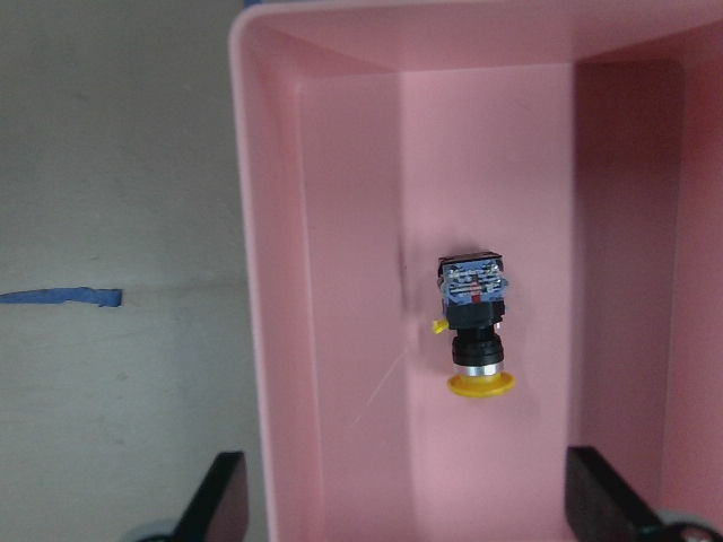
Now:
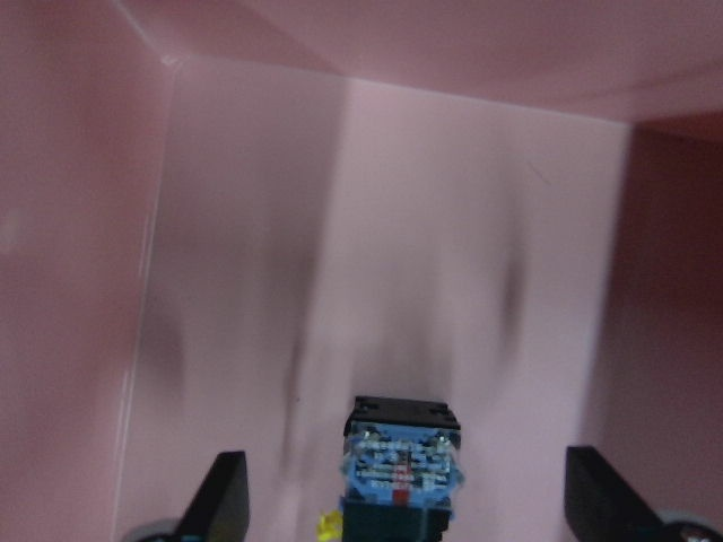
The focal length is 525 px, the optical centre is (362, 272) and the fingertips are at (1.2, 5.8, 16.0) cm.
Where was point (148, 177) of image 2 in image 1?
[295, 157]
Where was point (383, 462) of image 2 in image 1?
[463, 282]
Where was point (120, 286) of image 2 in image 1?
[295, 226]
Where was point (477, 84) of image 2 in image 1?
[476, 60]
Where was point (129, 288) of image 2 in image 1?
[298, 227]
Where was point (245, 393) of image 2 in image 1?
[374, 271]
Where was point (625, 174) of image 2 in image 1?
[574, 94]
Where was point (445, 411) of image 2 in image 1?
[491, 253]
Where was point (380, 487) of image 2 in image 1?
[464, 296]
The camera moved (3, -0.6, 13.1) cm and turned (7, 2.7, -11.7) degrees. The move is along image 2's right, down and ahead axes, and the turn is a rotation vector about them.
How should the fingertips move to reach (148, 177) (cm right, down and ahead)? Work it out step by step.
Same point in image 1: (295, 157)
Lens distortion: small
Corrected for the turn = (295, 157) rotated by (-7, -2.7, 11.7) degrees = (289, 208)
Disparity in x = 289 − 148 = 141 px
Pixels from centre = 289 − 362 = -73 px
Depth = (focal length × move right − pixels from centre × move ahead) ÷ disparity = (525 × 3 − (-73) × 13.1) ÷ 141 = (1575 − (-956.3)) ÷ 141 = 2531.3 ÷ 141 = 18.0 cm
Right of the camera = (x − centre x) × depth ÷ focal length = (148 − 362) × 18.0 ÷ 525 = -7.3 cm
Down from the camera = (y − centre y) × depth ÷ focal length = (177 − 272) × 18.0 ÷ 525 = -3.3 cm
From the fingertips = (right, down, depth) − fingertips = (-7.3, -3.3, 18.0) − (1.2, 5.8, 16.0) = (-8.5, -9.1, 2.0) cm
Between the fingers? no
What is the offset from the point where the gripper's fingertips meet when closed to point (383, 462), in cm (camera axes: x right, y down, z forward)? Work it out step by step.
Same point in image 1: (463, 282)
Lens distortion: small
Corrected for the turn = (463, 282) rotated by (-7, -2.7, 11.7) degrees = (428, 364)
Disparity in y = 364 − 462 = -98 px
Pixels from centre = 364 − 272 = 92 px
Depth = (focal length × move down − pixels from centre × move ahead) ÷ disparity = (525 × (-0.6) − 92 × 13.1) ÷ (-98) = (-315 − 1205.2) ÷ (-98) = -1520.2 ÷ (-98) = 15.5 cm
Right of the camera = (x − centre x) × depth ÷ focal length = (383 − 362) × 15.5 ÷ 525 = 0.6 cm
Down from the camera = (y − centre y) × depth ÷ focal length = (462 − 272) × 15.5 ÷ 525 = 5.6 cm
From the fingertips = (right, down, depth) − fingertips = (0.6, 5.6, 15.5) − (1.2, 5.8, 16.0) = (-0.6, -0.2, -0.5) cm
Between the fingers? yes
